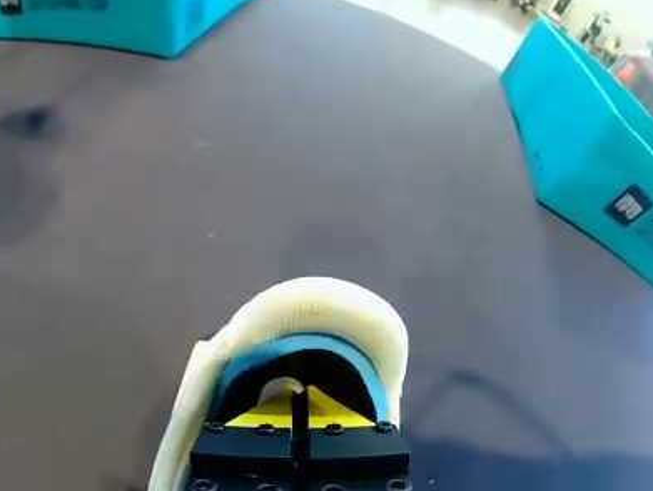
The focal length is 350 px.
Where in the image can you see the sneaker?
[304,303]

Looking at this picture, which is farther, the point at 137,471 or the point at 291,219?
the point at 291,219

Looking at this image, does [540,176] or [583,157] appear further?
[540,176]

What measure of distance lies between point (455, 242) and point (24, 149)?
35.6 centimetres

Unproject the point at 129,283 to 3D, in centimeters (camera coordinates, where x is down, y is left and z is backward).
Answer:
(2.1, 11.3, -17.9)

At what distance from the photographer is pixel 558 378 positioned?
9.23 inches

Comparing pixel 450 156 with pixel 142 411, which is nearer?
pixel 142 411

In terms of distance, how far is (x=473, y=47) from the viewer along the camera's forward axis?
111.36 inches

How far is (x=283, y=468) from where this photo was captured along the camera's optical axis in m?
0.068

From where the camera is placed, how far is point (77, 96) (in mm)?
236

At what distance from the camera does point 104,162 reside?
212 mm

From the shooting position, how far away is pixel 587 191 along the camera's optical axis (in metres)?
0.302

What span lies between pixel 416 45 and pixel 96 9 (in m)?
0.423

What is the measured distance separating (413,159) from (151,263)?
22.9cm

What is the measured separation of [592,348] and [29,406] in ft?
1.468

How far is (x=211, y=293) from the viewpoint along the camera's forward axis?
19.1 cm

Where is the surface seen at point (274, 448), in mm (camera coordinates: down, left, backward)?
(48, 12, -72)

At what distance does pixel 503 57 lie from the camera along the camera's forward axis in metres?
3.013
